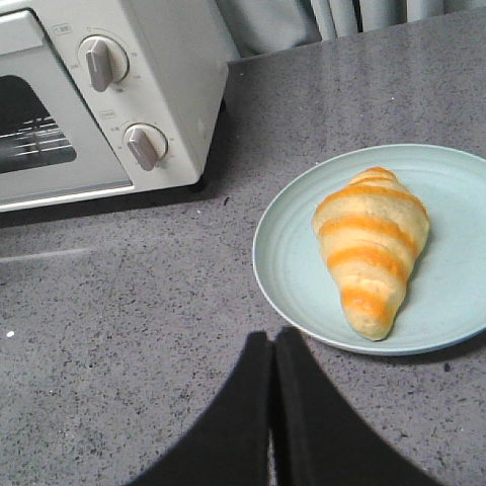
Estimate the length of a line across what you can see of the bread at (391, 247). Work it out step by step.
Real size ~ 7.5 cm
Endpoints: (329, 272), (427, 233)
Size in pixels = sqrt((427 - 329)**2 + (272 - 233)**2) = 105 px
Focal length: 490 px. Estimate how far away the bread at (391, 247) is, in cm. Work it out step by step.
Distance = focal length * real size / size in pixels = 490 * 7.5 / 105 = 35.0 cm
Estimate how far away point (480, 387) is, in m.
0.287
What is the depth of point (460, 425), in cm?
27.4
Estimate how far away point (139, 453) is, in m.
0.308
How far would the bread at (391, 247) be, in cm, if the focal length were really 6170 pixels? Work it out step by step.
Distance = focal length * real size / size in pixels = 6170 * 7.5 / 105 = 440.7 cm
